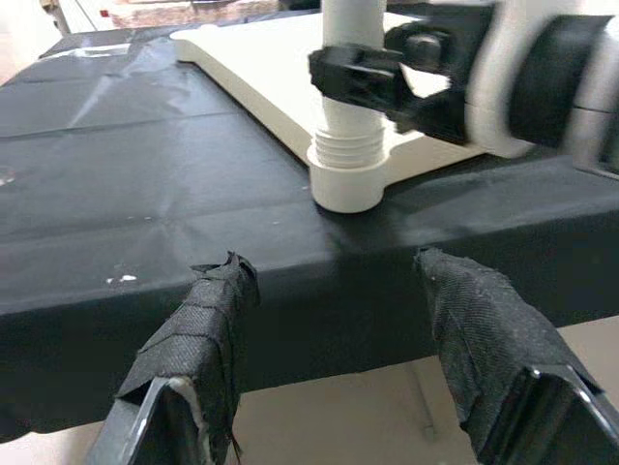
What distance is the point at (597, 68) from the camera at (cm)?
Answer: 12.6 centimetres
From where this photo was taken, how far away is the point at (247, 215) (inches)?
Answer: 9.6 inches
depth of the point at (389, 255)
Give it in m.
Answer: 0.218 metres
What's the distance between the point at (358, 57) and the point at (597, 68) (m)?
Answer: 0.090 metres
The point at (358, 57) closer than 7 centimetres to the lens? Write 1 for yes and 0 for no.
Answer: 0
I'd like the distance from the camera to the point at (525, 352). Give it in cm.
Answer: 6.3 centimetres
